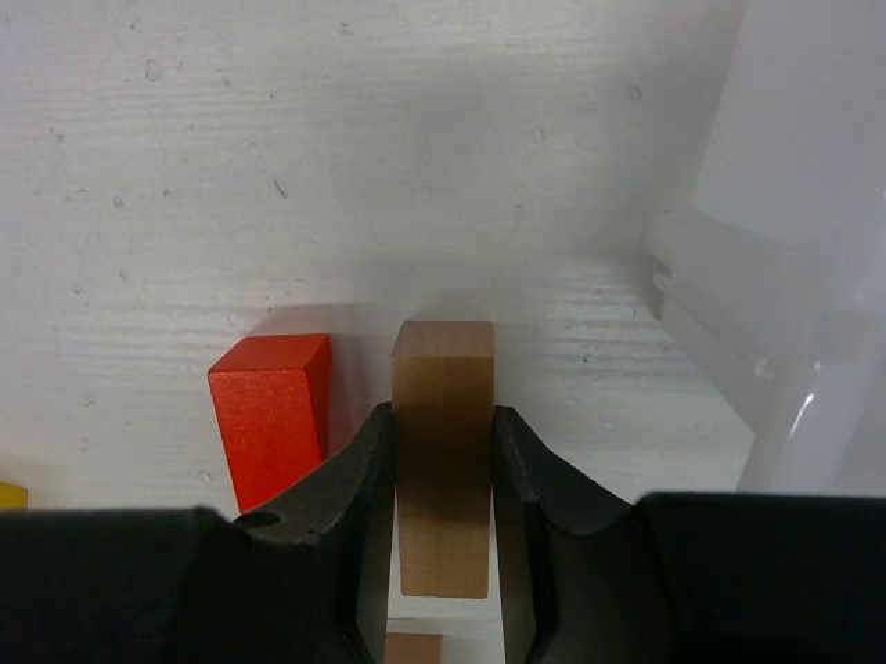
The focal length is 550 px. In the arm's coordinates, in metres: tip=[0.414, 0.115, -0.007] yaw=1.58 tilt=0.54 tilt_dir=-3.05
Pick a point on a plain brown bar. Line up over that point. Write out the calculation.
Plain brown bar: at (440, 360)
Going straight down, the gripper lands at: (449, 406)
Offset right in the picture ≈ -0.001 m
Offset up in the picture ≈ 0.021 m
Picture right, in the arm's axes = (cos(yaw), sin(yaw)) = (cos(1.58), sin(1.58)) = (-0.009, 1.000)
Picture up, in the arm's axes = (-sin(yaw), cos(yaw)) = (-1.000, -0.009)
Move = offset right * picture right + offset up * picture up = -0.001 * (-0.009, 1.000) + 0.021 * (-1.000, -0.009) = (-0.021, -0.001) m
Target = tip + move = (0.414, 0.115) + (-0.021, -0.001) = (0.393, 0.114) m
Length of the move = sqrt((-0.021)^2 + (-0.001)^2) = 0.021 m
Lined up before the move (within 0.02 m)? 0.021 >= 0.02, so no
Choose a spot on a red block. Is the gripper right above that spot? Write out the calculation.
Red block: at (269, 386)
Going straight down, the gripper lands at: (449, 406)
Offset right in the picture ≈ -0.042 m
Offset up in the picture ≈ 0.013 m
Picture right, in the arm's axes = (cos(yaw), sin(yaw)) = (cos(1.58), sin(1.58)) = (-0.009, 1.000)
Picture up, in the arm's axes = (-sin(yaw), cos(yaw)) = (-1.000, -0.009)
Move = offset right * picture right + offset up * picture up = -0.042 * (-0.009, 1.000) + 0.013 * (-1.000, -0.009) = (-0.013, -0.042) m
Target = tip + move = (0.414, 0.115) + (-0.013, -0.042) = (0.401, 0.073) m
Length of the move = sqrt((-0.013)^2 + (-0.042)^2) = 0.044 m
Lined up (within 0.02 m)? 0.044 >= 0.02, so no
